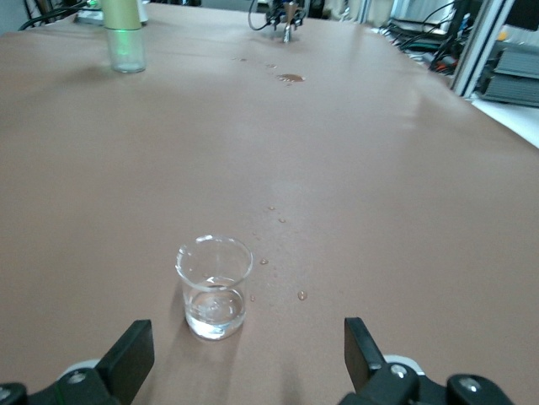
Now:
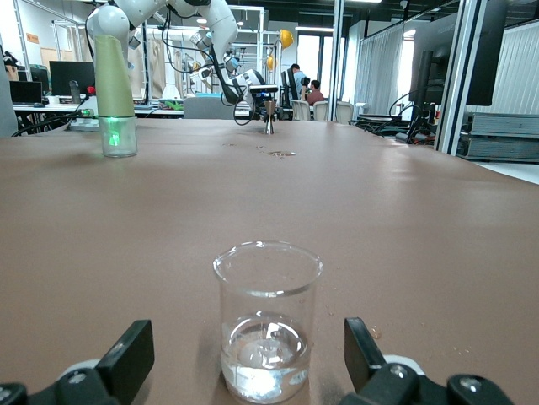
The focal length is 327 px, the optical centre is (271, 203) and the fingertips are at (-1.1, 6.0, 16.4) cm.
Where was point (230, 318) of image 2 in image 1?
[188, 291]
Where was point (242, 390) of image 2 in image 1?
[197, 331]
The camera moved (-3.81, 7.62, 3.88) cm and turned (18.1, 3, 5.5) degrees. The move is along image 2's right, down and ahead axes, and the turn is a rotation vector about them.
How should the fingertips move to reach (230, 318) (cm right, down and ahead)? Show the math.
Same point in image 1: (188, 291)
Lens distortion: small
Without the rotation = (188, 291) rotated by (-18.1, -3, -5.5) degrees = (170, 430)
Shift in y = 430 - 318 = 112 px
Pixels from centre = 430 - 203 = 227 px
Depth = (focal length × move down - pixels from centre × move ahead) / shift = (327 × 7.62 - 227 × 3.88) / 112 = (2491.74 - 880.76) / 112 = 1610.98 / 112 = 14.4 cm
Right of the camera = (x - centre x) × depth / focal length = (230 - 271) × 14.4 / 327 = -1.8 cm
Down from the camera = (y - centre y) × depth / focal length = (318 - 203) × 14.4 / 327 = 5.1 cm
Offset = (right, down, depth) - fingertips = (-1.8, 5.1, 14.4) - (-1.1, 6.0, 16.4) = (-0.7, -0.9, -2.0) cm
Would closing now pinch that exact spot? maybe
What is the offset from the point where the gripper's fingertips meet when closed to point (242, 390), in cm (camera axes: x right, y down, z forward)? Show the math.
Same point in image 1: (197, 331)
Lens distortion: small
Without the rotation = (197, 331) rotated by (-18.1, -3, -5.5) degrees = (182, 485)
Shift in y = 485 - 390 = 95 px
Pixels from centre = 485 - 203 = 282 px
Depth = (focal length × move down - pixels from centre × move ahead) / shift = (327 × 7.62 - 282 × 3.88) / 95 = (2491.74 - 1094.16) / 95 = 1397.58 / 95 = 14.7 cm
Right of the camera = (x - centre x) × depth / focal length = (242 - 271) × 14.7 / 327 = -1.3 cm
Down from the camera = (y - centre y) × depth / focal length = (390 - 203) × 14.7 / 327 = 8.4 cm
Offset = (right, down, depth) - fingertips = (-1.3, 8.4, 14.7) - (-1.1, 6.0, 16.4) = (-0.2, 2.4, -1.7) cm
Would closing now pinch that exact spot? no
